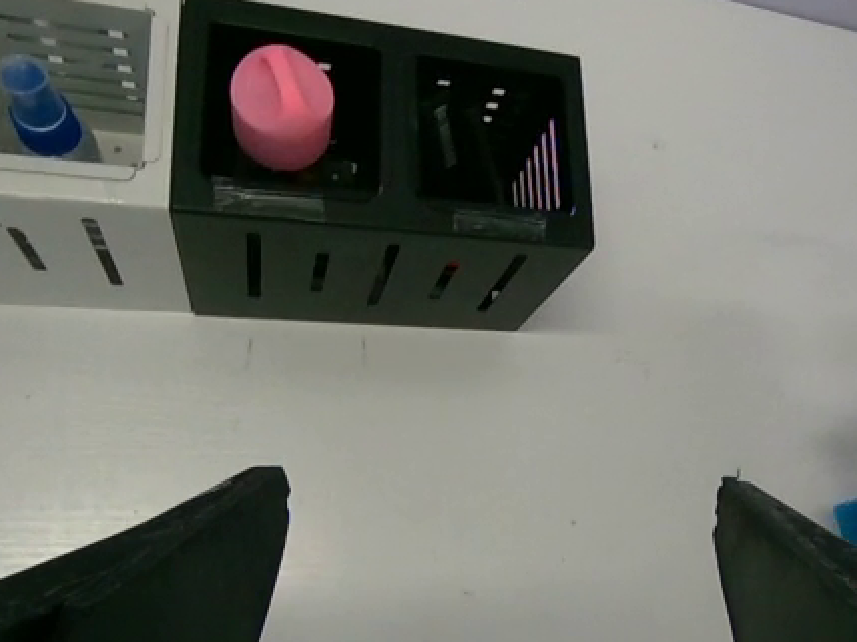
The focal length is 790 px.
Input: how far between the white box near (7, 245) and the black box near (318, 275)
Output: 5.3 inches
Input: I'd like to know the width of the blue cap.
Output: 0.8 inches
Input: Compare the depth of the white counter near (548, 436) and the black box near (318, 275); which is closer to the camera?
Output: the black box
